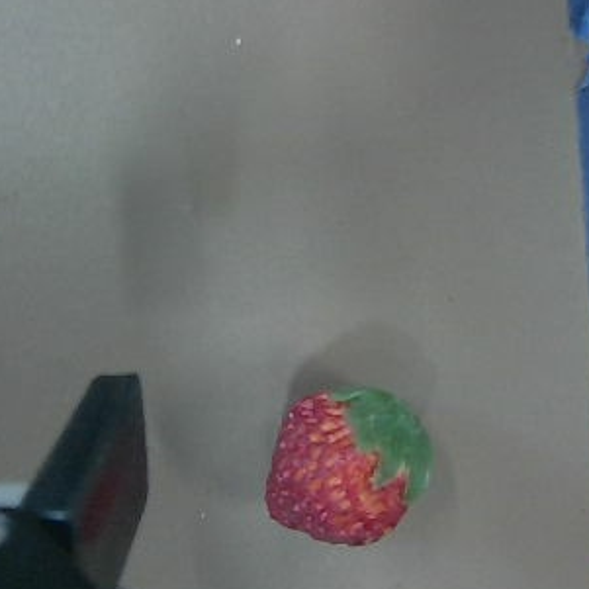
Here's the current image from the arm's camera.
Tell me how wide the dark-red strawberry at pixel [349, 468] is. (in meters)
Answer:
Approx. 0.032 m
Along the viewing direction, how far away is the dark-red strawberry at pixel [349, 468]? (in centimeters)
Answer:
Approx. 18.4 cm
